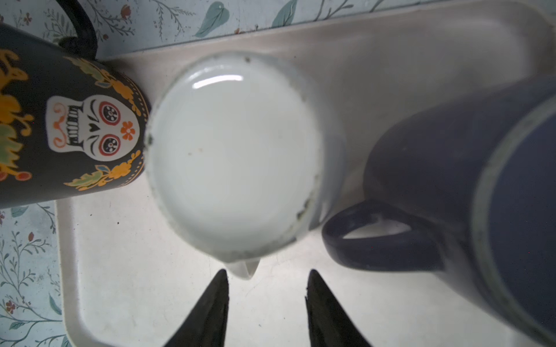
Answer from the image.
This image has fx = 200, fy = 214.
<question>In the camera's view, should the gripper head right or left to get from the black skull mug at (75, 129) to the white mug at (232, 156)?</question>
<answer>Right</answer>
<question>If x runs from the photo's left edge rightward, is the white mug at (232, 156)'s x minus the black skull mug at (75, 129)'s x negative?</question>
<answer>No</answer>
